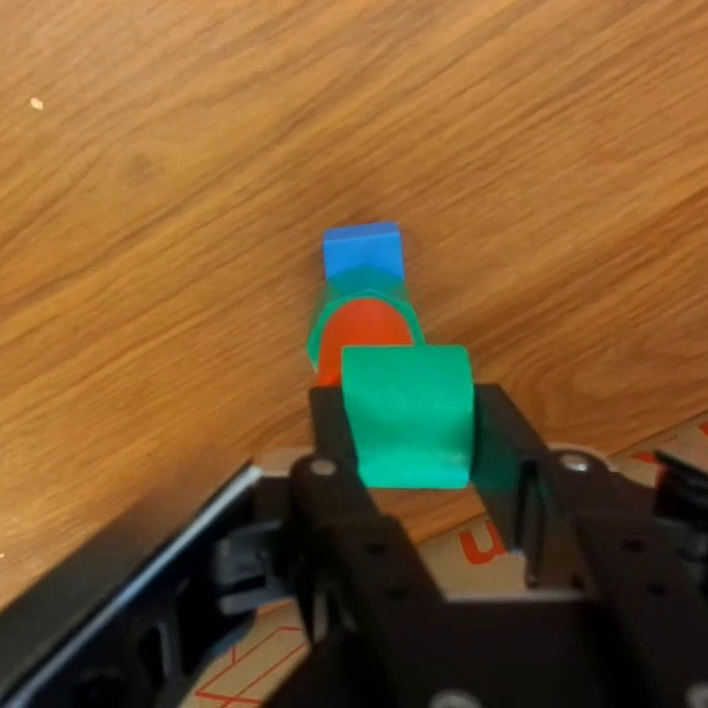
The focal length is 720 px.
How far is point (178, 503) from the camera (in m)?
0.114
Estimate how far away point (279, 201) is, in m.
0.308
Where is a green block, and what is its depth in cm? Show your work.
Pixel: (404, 382)
Edge pixels: (408, 346), (408, 488)
Apparent size = 488 − 346 = 142 px
True size ≈ 3.3 cm
Depth = focal length × true size / apparent size = 720 × 3.3 / 142 = 16.7 cm
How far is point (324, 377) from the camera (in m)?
0.216
